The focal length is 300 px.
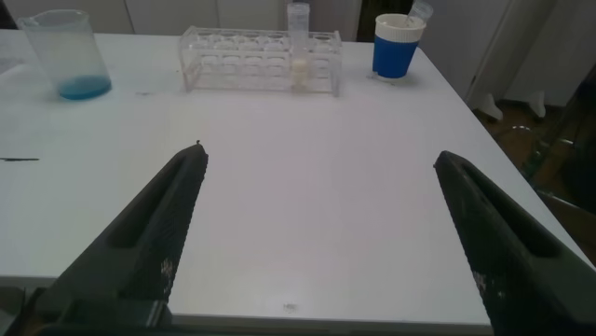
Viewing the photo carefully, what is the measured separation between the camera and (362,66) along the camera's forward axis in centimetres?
55.2

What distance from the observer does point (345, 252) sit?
0.851 feet

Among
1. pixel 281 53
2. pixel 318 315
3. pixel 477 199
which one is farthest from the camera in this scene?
pixel 281 53

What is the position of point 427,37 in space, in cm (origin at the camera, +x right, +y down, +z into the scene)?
(63.5, -63.9, 144.0)

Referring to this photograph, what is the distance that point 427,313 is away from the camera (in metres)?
0.221

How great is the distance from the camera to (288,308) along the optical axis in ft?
0.724

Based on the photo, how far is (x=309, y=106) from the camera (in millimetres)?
442

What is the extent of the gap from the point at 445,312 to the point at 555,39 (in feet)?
6.425

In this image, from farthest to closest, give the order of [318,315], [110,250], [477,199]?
[318,315], [477,199], [110,250]

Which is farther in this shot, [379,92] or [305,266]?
[379,92]

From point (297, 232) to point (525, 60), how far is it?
1961 millimetres

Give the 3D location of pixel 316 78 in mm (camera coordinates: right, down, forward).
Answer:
(33, -147, 481)

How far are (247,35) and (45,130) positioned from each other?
307mm

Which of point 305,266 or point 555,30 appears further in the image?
point 555,30

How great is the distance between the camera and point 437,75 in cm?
53.8

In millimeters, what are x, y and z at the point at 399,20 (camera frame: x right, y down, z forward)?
(168, -243, 484)

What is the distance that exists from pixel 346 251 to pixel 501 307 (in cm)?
18.1

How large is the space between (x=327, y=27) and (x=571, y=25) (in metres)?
1.281

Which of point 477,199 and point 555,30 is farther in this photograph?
point 555,30

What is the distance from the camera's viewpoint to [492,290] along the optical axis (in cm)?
8.6

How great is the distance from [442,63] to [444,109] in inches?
48.99

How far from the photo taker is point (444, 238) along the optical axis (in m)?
0.273

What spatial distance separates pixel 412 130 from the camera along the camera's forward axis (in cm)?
40.4
